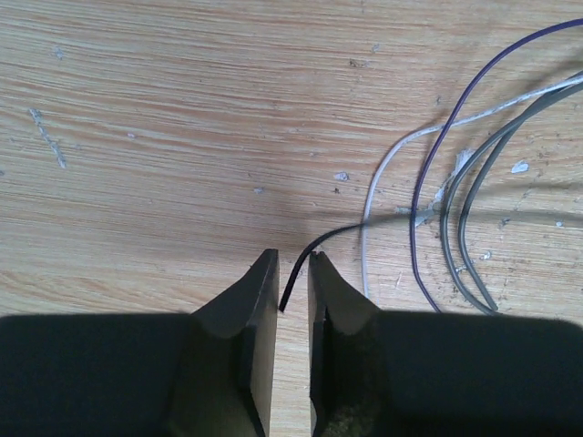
[request] In this picture, how far from the camera is the spot at pixel <269, 51> (centimeters)? Leave out the unit.
[reply] 13.5
[request] Compute the depth of the spot at pixel <311, 249> in camera coordinates. Report lengths in centimeters. Leave out the unit.
[reply] 16.0
[request] If I'm looking through this camera, how far away is the spot at pixel <207, 82> (centimeters)? Leave out the unit.
[reply] 13.9
[request] 7 cm — is the spot at pixel <465, 89> closer than that to the camera? (yes/no)
[reply] no
[request] Tell me how far into the scene the spot at pixel <537, 256> sits, measured from the camera. Report lengths in centimeters. Leave out the unit.
[reply] 16.2
[request] Tell me the distance from the viewpoint to the spot at pixel <37, 116>. Report lengths in centimeters. Leave out the unit.
[reply] 14.4
[request] What is the distance between the spot at pixel <207, 82> and the spot at pixel <269, 51>, measured point to point (centimeters)? Leave out the unit.
[reply] 2.7
